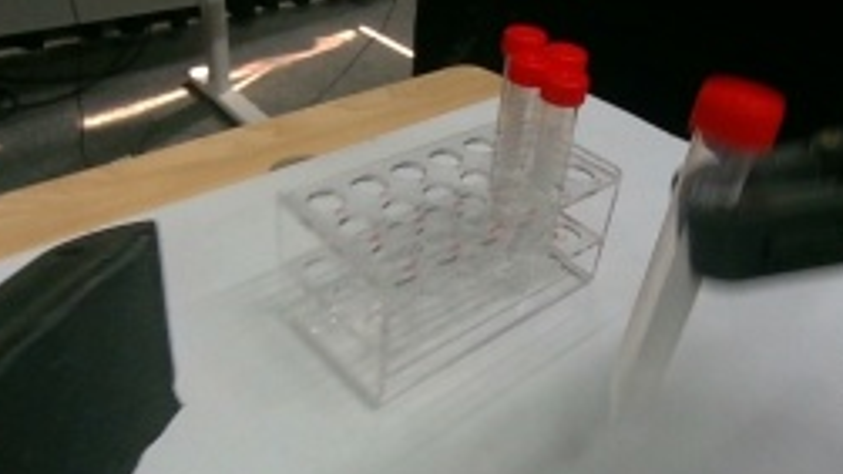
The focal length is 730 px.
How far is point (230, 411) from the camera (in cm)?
31.5
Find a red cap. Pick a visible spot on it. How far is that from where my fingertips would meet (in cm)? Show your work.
Where the fingertips would meet: at (508, 275), depth: about 11.4 cm
Red cap: at (737, 115), depth: about 18.3 cm
Ahead = object depth - fingertip depth = 18.3 - 11.4 = 6.9 cm
Right of the fingertips: about 6.3 cm
Down from the fingertips: about -3.5 cm
Straight-line distance = sqrt(ahead^2 + right^2 + down^2) = sqrt(6.9^2 + 6.3^2 + (-3.5)^2) = 10.0 cm
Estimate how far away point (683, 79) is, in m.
1.207
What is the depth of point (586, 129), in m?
0.570
